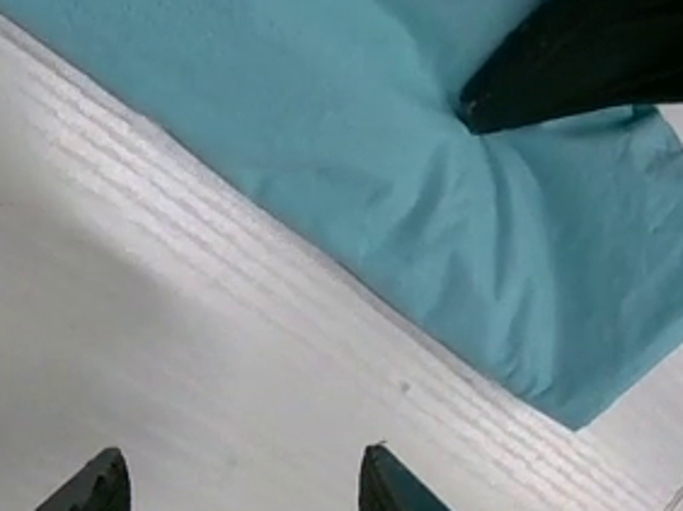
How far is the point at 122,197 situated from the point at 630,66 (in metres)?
0.099

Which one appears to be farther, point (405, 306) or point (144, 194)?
point (405, 306)

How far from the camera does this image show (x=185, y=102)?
0.177 m

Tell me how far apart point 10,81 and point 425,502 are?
0.337 feet

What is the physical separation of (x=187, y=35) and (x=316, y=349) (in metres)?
0.073

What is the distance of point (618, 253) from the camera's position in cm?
21.8

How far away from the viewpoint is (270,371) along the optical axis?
7.98 inches

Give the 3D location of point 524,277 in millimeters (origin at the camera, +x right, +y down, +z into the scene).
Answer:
(40, 5, 215)

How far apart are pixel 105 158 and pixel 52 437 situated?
0.056 meters

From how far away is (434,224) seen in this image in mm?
204

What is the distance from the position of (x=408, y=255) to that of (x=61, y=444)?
82 millimetres

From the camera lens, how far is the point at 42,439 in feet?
0.598

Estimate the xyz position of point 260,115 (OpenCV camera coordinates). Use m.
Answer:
(-0.016, -0.026, 0.182)

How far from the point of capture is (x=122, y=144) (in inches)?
6.94

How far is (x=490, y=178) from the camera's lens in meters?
0.206

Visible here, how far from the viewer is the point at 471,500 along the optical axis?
0.238 metres

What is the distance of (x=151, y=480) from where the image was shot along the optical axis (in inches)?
7.70

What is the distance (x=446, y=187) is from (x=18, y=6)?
0.092 meters

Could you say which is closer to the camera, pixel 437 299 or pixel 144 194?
pixel 144 194

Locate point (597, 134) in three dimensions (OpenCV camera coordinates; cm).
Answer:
(5.3, -2.5, 20.8)

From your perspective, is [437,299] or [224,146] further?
[437,299]
